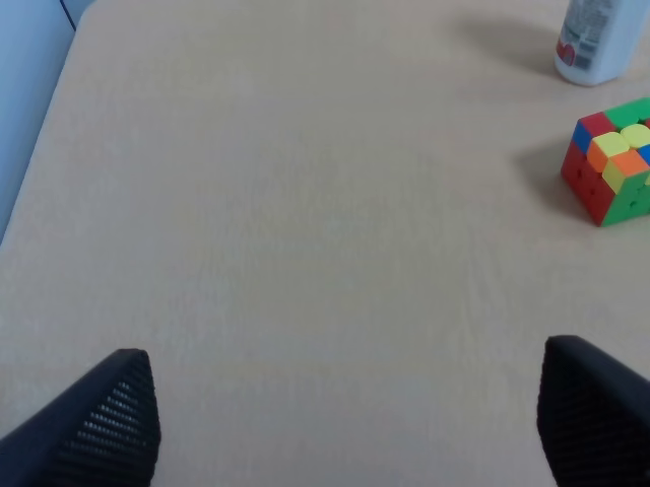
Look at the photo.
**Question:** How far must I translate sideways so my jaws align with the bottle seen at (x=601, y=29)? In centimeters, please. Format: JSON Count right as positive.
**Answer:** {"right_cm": 20.5}

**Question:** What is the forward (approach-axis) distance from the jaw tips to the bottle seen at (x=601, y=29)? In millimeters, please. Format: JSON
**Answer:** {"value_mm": 388}

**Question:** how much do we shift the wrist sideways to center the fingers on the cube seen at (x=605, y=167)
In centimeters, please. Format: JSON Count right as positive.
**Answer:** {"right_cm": 17.9}

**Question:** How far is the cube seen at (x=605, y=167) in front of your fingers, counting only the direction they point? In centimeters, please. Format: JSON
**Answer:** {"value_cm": 28.8}

